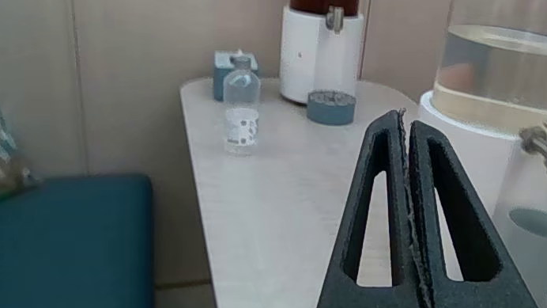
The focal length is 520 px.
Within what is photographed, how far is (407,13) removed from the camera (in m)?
1.61

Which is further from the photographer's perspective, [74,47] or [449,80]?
[74,47]

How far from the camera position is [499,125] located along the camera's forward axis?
0.59 meters

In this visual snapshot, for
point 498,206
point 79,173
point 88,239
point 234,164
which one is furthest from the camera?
point 79,173

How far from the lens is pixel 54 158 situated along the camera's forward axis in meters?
1.56

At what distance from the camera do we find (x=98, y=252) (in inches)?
48.04

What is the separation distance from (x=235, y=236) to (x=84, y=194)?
0.79 meters

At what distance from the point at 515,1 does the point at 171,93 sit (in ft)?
3.78

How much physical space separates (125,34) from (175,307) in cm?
84.9

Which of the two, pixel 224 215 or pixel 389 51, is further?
pixel 389 51

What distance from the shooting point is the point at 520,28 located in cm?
55.1

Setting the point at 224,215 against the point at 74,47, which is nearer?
the point at 224,215

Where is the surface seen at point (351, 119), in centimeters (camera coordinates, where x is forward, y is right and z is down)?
(126.5, 19.8, -8.6)

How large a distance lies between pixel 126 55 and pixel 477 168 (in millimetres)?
1120

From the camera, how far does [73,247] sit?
1236 millimetres

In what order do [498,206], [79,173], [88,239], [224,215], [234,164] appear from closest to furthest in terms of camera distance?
[498,206] → [224,215] → [234,164] → [88,239] → [79,173]

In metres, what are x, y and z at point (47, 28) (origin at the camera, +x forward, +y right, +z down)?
(1.405, -0.559, -0.318)

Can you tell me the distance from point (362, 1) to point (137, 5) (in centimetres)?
64.4

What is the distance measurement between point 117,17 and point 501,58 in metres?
1.12

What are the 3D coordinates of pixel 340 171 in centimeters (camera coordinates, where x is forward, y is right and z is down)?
(101.6, 13.7, 3.4)

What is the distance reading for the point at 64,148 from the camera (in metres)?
1.55

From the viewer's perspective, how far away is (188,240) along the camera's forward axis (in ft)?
5.79

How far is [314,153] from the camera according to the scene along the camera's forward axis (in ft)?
3.58
